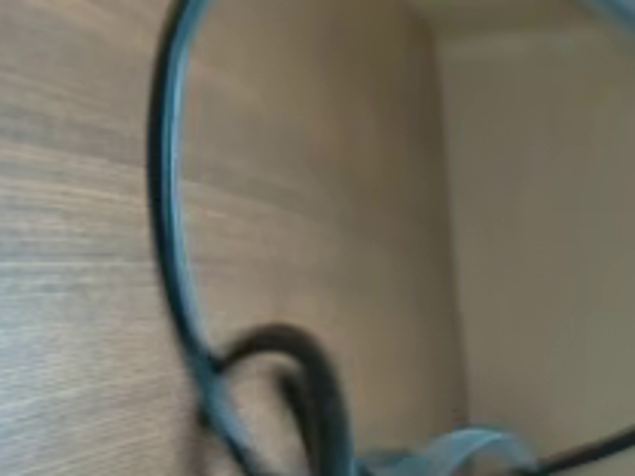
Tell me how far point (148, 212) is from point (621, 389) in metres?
0.769

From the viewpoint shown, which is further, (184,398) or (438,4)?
(438,4)

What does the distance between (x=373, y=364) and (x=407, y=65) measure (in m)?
0.337

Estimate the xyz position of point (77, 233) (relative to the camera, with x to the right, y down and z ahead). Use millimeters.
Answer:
(-91, -1, 382)

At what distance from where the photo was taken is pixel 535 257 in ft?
3.627

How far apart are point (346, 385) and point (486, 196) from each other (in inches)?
19.73

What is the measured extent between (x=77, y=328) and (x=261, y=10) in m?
0.284

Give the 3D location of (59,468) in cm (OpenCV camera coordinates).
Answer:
(-9.2, 8.2, 35.3)

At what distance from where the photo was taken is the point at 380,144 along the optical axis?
2.725 ft

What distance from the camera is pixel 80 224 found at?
0.385m

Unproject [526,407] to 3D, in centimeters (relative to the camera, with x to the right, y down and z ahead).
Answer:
(23.5, 19.0, 109.7)

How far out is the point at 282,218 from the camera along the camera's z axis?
596 millimetres

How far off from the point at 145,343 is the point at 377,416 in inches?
13.94

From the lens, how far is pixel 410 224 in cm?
91.6

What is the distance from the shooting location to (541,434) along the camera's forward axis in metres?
1.089

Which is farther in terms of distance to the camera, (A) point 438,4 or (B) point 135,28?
(A) point 438,4

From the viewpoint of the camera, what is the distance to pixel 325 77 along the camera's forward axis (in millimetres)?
706

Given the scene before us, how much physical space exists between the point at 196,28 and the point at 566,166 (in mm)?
687

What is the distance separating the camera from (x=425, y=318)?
0.935 m

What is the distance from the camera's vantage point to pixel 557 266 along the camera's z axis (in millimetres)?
1097
